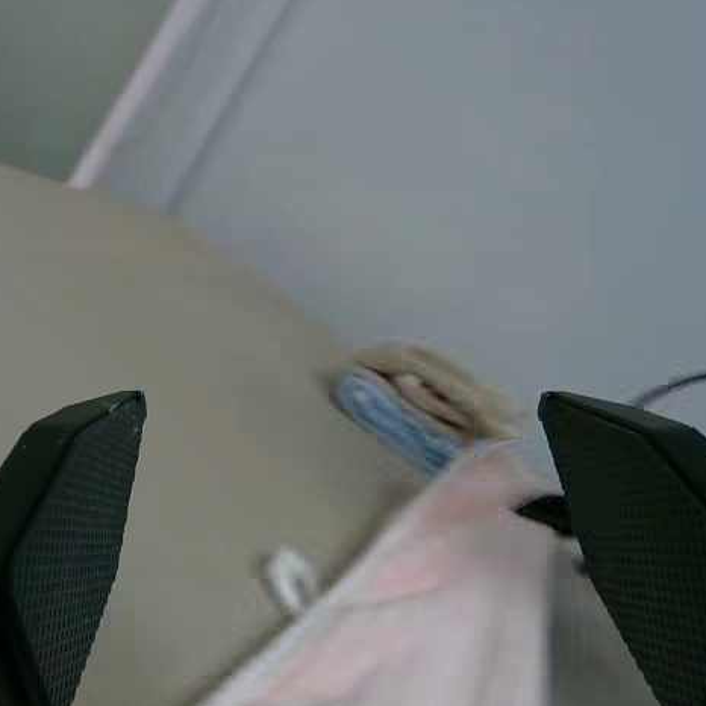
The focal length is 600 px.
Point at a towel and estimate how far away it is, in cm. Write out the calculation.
Position in the image: (365, 399)
Edge pixels: (382, 438), (406, 406)
Apparent size = √((406 − 382)² + (438 − 406)²) = 40 px
Real size ≈ 3.7 cm
Distance = focal length × real size ÷ apparent size = 600 × 3.7 ÷ 40 = 55.5 cm
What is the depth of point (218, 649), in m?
0.213
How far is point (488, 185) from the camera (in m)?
0.789
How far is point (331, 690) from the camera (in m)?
0.223
